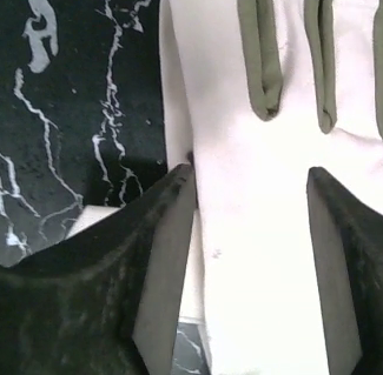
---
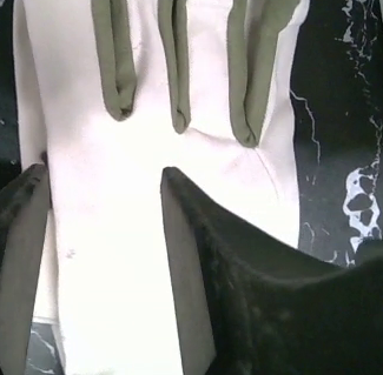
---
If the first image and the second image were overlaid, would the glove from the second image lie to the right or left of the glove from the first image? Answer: Left
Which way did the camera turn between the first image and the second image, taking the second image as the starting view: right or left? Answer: Left
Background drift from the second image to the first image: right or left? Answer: Right
